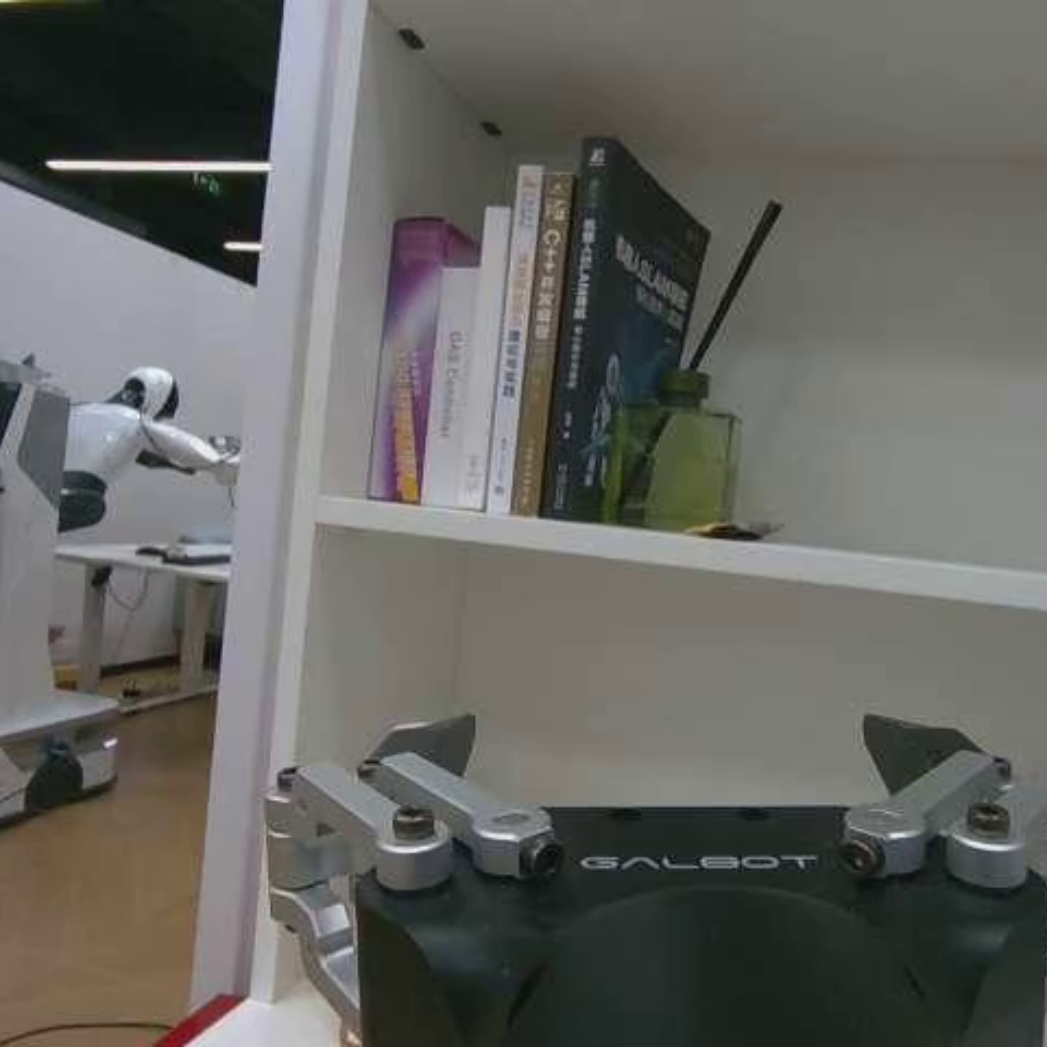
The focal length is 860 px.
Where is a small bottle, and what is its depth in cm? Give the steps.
Location: (675, 448)
Opposite edges: (612, 442), (738, 458)
Span in the image = sqrt((738 - 612)^2 + (458 - 442)^2) = 127 px
Actual span: about 9.2 cm
Distance from the camera = focal length * actual span / span in the image = 860 * 9.2 / 127 = 62.3 cm
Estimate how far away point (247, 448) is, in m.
0.851
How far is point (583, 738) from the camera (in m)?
0.764
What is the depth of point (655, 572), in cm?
74.7
